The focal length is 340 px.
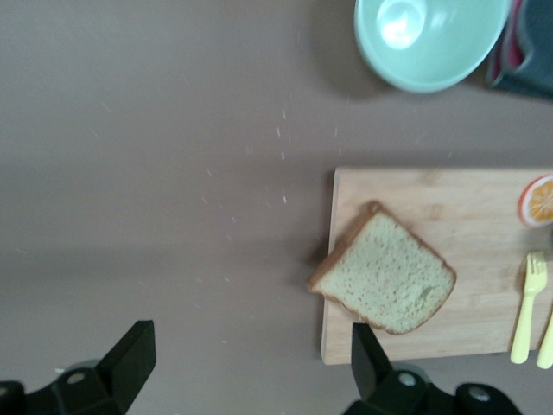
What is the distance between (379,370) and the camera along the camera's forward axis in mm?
113

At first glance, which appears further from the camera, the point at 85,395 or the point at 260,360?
the point at 260,360

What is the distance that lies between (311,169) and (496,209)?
208 millimetres

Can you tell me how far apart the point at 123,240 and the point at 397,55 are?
12.57 inches

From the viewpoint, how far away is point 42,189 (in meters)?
0.317

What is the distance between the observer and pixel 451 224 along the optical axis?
1.183 ft

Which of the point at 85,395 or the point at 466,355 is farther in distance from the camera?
the point at 466,355

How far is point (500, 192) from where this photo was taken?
354mm

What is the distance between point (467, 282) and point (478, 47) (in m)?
0.253

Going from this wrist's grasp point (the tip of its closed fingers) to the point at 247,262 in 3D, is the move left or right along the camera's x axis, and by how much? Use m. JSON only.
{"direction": "left", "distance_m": 0.023}

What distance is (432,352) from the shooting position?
0.415 m

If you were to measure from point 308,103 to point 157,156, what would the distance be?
15.3 centimetres

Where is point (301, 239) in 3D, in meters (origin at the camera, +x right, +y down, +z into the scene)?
(0.025, 0.033, 0.364)

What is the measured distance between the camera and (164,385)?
15.86 inches

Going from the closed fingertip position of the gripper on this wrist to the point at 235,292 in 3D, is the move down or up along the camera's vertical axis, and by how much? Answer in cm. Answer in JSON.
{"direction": "down", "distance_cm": 3.4}

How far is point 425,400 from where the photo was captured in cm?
9.7

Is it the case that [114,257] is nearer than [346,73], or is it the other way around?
[346,73]

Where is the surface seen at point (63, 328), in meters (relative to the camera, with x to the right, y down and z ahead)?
(-0.237, 0.132, 0.365)

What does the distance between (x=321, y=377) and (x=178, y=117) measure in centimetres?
35.5

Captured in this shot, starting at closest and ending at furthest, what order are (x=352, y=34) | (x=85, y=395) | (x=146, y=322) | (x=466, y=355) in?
(x=85, y=395) < (x=146, y=322) < (x=352, y=34) < (x=466, y=355)

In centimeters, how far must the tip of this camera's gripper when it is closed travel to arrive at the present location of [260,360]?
27.4

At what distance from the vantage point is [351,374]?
431mm

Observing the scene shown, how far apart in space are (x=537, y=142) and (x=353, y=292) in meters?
0.256

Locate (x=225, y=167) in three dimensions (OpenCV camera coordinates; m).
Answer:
(-0.053, -0.041, 0.330)

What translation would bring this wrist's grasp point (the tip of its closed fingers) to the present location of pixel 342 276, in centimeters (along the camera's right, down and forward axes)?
(7.7, 1.0, 18.1)

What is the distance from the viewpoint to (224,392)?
417mm

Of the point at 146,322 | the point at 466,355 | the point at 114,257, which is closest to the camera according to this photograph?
the point at 146,322
